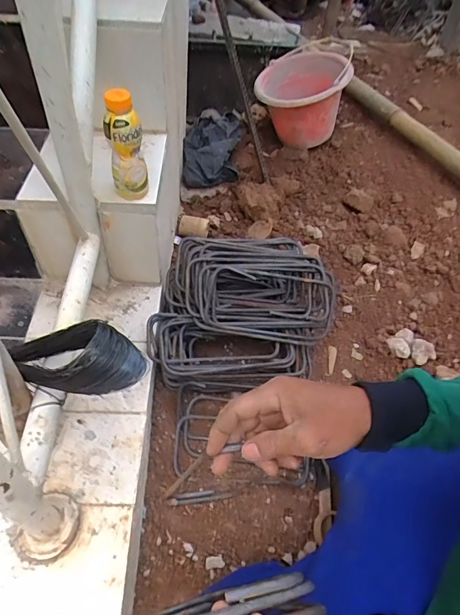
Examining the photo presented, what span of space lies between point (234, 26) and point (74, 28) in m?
1.06

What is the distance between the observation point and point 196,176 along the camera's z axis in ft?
3.97

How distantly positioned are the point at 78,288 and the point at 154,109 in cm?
42.5

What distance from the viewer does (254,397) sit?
1.205 feet

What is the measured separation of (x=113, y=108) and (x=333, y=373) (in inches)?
25.78

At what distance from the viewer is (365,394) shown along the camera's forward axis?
35.9 centimetres

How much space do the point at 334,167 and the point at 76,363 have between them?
1051mm

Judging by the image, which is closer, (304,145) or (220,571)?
(220,571)

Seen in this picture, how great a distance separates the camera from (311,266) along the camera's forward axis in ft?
2.66

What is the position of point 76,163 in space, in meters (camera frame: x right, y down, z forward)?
(-0.244, -0.230, 0.659)

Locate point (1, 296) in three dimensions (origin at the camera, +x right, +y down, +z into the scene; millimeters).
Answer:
(-473, -22, 849)

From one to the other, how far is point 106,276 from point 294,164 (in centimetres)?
75.3

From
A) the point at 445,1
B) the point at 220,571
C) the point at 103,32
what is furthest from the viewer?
the point at 445,1

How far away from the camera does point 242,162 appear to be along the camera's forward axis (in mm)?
1311

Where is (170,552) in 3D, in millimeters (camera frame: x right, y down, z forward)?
(-97, 399, 667)

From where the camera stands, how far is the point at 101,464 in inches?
25.83

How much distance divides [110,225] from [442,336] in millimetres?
736

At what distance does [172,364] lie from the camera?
2.445 feet

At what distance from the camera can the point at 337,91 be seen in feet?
3.77

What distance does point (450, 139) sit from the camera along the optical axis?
1.29m

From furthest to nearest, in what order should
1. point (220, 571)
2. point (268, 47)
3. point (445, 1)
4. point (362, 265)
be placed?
point (445, 1), point (268, 47), point (362, 265), point (220, 571)

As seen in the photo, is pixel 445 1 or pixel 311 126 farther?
pixel 445 1
